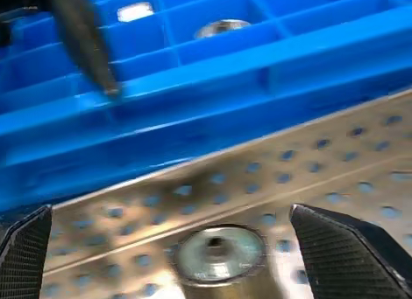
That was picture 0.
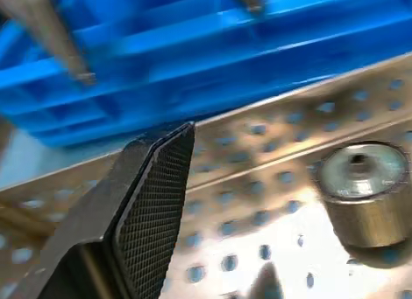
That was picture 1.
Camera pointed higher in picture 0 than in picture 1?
yes
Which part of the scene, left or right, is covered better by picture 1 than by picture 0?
left
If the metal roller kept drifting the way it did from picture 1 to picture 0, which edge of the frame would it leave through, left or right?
left
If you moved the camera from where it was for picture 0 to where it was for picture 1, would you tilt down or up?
down
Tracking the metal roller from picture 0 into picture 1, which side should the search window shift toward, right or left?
right
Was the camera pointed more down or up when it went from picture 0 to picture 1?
down
